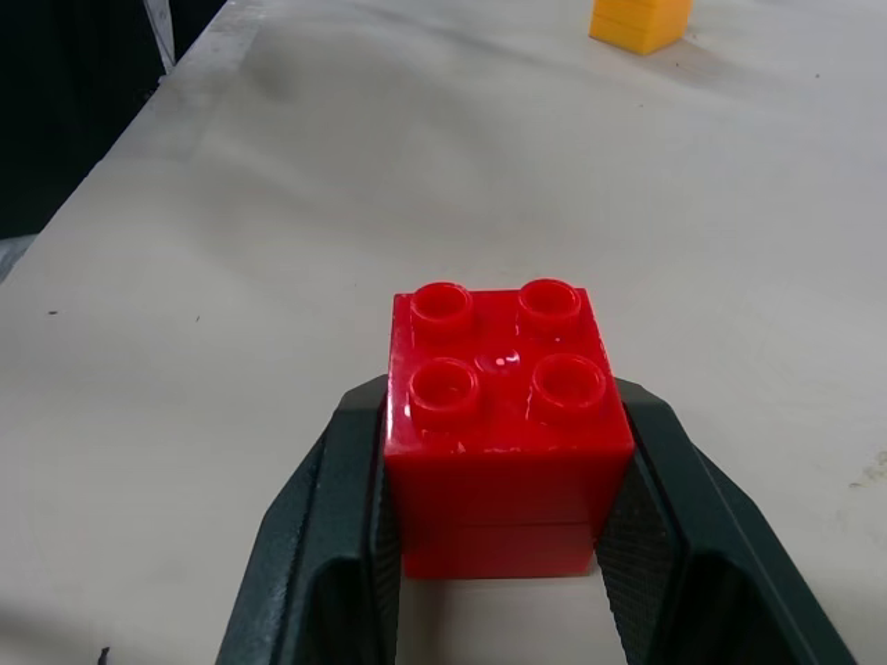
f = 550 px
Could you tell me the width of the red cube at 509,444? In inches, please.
1.2 in

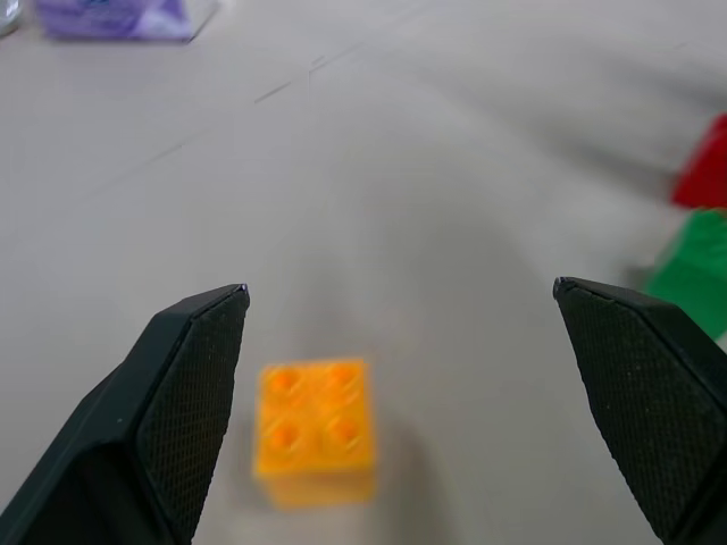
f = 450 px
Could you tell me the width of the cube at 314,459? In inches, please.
1.3 in

